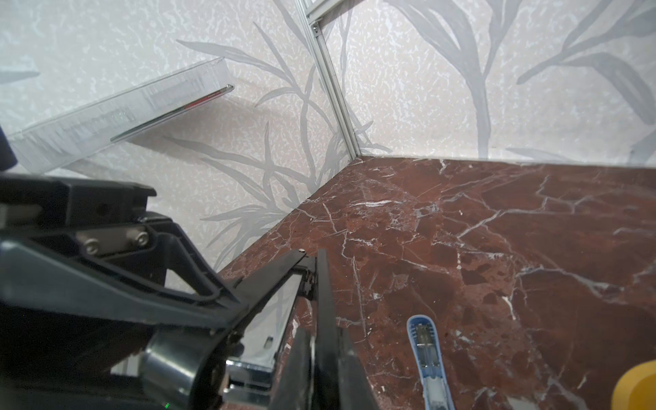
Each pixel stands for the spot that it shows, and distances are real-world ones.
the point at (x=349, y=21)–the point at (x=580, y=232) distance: 23 inches
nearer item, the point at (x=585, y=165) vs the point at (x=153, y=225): The point at (x=153, y=225)
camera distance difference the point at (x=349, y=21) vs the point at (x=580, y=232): 11 inches
